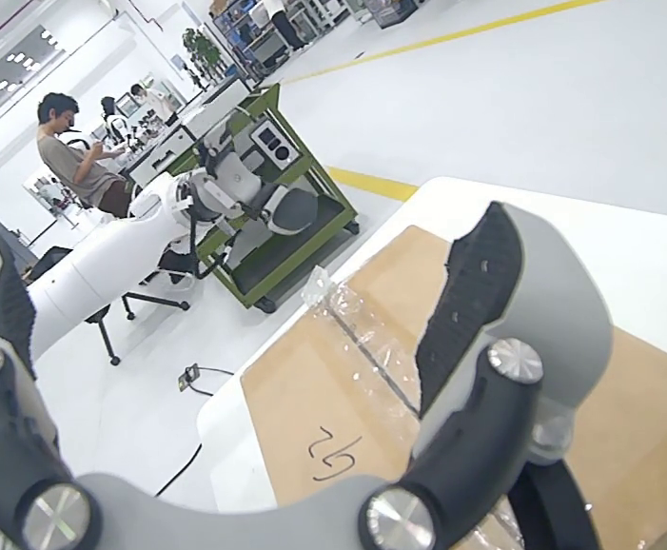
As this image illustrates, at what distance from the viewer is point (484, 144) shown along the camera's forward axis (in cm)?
204.0

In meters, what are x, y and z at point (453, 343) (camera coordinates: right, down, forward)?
(0.022, 0.013, 0.092)

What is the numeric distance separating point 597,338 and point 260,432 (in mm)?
374

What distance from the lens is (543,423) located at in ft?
0.27

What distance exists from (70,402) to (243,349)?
1306 millimetres

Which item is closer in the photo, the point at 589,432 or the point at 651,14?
the point at 589,432

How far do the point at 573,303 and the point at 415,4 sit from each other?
191.78 inches

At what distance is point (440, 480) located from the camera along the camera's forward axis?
0.07 metres

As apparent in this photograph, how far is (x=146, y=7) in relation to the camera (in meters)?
5.42

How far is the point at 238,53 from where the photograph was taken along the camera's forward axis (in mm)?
5511

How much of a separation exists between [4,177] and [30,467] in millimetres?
6630

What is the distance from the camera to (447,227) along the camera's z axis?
2.345 feet

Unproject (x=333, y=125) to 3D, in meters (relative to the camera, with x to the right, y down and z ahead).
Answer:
(-0.009, -1.094, 3.287)

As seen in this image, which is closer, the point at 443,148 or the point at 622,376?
the point at 622,376

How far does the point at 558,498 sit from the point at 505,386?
0.02 meters

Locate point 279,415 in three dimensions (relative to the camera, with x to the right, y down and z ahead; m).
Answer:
(-0.051, 0.124, 0.417)

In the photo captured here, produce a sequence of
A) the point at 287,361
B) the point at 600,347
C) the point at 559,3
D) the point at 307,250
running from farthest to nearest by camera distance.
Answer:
1. the point at 559,3
2. the point at 307,250
3. the point at 287,361
4. the point at 600,347

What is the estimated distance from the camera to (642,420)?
25.5 cm

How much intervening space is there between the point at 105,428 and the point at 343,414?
2112 millimetres

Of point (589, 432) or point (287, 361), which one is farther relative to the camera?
point (287, 361)

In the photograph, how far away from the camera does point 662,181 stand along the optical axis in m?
1.39

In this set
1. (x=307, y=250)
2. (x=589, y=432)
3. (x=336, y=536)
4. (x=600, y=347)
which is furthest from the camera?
(x=307, y=250)

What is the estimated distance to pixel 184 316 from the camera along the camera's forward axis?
2.43 meters
